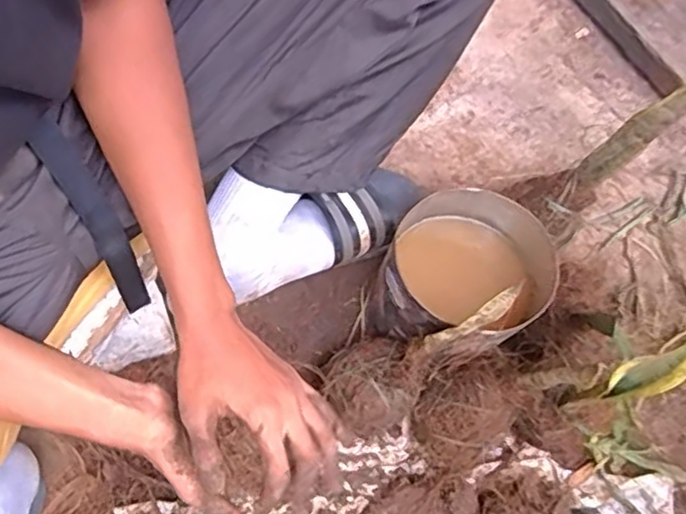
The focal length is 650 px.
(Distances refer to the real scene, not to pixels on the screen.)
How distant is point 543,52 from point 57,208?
73.1cm

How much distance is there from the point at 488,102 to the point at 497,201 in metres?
0.28

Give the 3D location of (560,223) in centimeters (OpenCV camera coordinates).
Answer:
(21.9, -3.1, 72.9)

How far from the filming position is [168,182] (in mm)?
442

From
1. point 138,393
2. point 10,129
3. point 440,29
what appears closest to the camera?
point 10,129

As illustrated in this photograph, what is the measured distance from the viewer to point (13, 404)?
0.40 m

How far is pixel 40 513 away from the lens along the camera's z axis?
1.992ft

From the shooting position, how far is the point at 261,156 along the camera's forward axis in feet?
1.99

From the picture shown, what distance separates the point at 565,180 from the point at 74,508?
1.971 feet

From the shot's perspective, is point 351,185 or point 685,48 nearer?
point 351,185

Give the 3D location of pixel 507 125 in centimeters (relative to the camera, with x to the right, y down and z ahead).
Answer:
(20.1, -16.4, 89.7)

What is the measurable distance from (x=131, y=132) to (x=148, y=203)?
0.05 m

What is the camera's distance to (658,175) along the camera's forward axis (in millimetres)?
886

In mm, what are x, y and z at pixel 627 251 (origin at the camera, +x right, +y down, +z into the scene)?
(325, -3, 834)

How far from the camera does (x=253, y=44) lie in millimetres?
508

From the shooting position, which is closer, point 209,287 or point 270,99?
point 209,287

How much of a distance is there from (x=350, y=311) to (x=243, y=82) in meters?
0.33

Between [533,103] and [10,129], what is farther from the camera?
[533,103]

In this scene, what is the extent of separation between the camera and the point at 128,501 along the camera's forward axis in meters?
0.60

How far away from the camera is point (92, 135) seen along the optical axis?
0.44m

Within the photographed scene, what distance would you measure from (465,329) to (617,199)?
38.2cm

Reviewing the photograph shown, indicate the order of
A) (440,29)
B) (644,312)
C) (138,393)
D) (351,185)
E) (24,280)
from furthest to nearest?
1. (644,312)
2. (351,185)
3. (440,29)
4. (138,393)
5. (24,280)

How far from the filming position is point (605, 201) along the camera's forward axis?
855 millimetres
